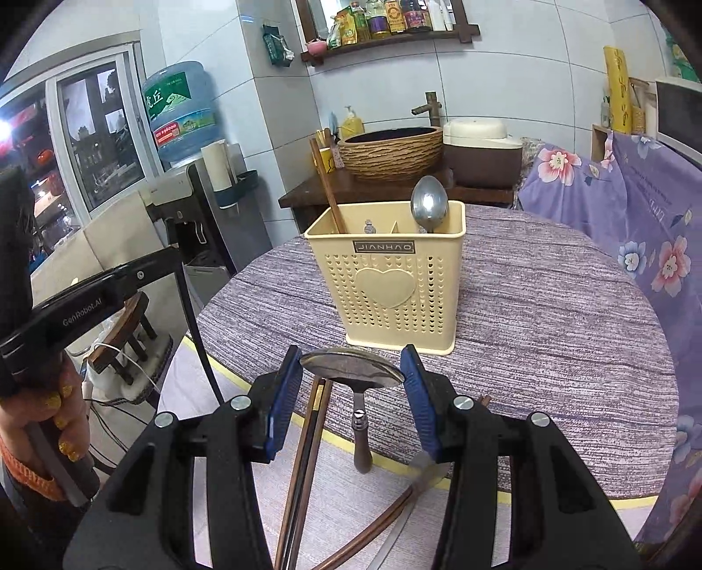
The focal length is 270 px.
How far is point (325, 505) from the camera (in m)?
0.178
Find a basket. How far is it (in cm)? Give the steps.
Location: (391, 279)
Opposite edges: (318, 265), (459, 279)
Size in the image = √((459 − 318)² + (279 − 265)²) = 142 px
Actual size ≈ 13.1 cm
Depth = focal length × actual size / size in the image = 270 × 13.1 / 142 = 24.9 cm
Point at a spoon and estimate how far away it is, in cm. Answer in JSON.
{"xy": [430, 201], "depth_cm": 23.8}
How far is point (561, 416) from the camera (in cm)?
18.2
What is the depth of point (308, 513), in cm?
17.3
